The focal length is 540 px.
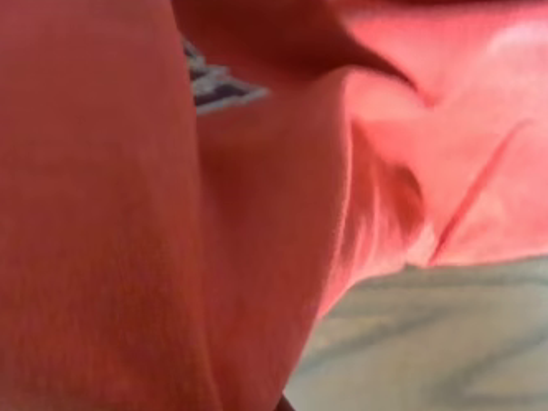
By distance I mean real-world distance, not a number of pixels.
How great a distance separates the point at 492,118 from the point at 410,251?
53mm

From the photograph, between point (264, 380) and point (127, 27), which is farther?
point (127, 27)

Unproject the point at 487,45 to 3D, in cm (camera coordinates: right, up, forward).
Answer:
(6.4, 4.8, 17.0)

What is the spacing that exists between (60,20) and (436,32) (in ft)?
0.349

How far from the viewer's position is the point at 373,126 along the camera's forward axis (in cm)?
17.4

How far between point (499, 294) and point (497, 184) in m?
0.055

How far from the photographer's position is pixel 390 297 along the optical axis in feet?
0.690

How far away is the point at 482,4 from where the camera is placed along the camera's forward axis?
16.5cm

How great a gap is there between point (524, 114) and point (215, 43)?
10.8 cm

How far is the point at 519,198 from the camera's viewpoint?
0.203 meters

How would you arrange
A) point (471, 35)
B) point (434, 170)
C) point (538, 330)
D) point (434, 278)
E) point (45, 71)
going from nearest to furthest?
point (45, 71) < point (471, 35) < point (434, 170) < point (434, 278) < point (538, 330)

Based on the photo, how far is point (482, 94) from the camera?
0.180m

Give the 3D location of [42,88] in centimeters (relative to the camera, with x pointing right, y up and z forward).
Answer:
(-5.3, 2.7, 11.7)

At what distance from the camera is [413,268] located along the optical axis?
207 millimetres

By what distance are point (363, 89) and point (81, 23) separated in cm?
8.4

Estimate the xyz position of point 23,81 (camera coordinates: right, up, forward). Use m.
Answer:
(-0.056, 0.028, 0.116)

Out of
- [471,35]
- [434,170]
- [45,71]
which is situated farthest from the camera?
[434,170]

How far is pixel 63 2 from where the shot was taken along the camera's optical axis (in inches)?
4.68

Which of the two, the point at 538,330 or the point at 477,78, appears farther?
the point at 538,330

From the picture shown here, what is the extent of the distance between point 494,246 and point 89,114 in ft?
0.520

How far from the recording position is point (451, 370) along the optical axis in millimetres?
239

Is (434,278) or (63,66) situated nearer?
(63,66)

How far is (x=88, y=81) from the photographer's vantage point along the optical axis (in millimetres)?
121
